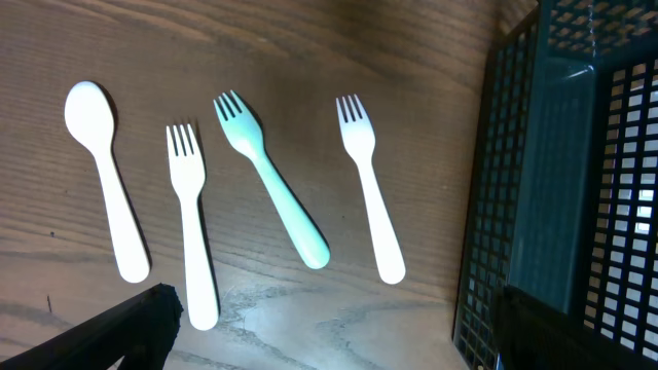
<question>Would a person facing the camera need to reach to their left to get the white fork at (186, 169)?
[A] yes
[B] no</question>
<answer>B</answer>
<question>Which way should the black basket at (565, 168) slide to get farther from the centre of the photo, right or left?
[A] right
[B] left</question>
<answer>A</answer>
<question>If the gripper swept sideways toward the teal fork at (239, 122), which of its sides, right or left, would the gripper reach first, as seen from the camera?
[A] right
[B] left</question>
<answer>A</answer>
